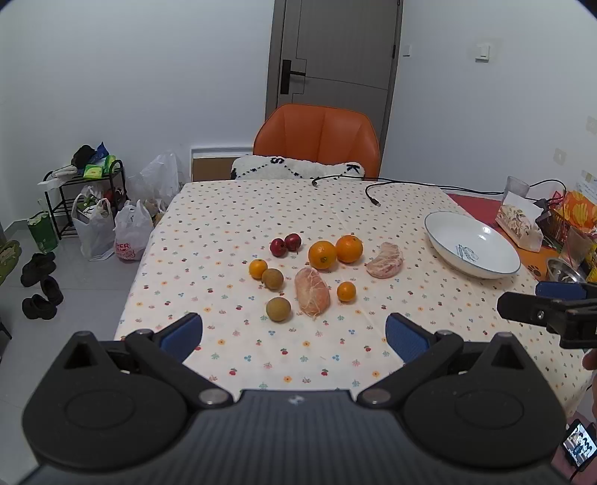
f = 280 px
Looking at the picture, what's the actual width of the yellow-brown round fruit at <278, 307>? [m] 0.026
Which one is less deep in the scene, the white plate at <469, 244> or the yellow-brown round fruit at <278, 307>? yellow-brown round fruit
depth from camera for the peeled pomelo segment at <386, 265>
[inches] 14.8
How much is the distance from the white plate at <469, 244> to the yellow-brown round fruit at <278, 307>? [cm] 41.1
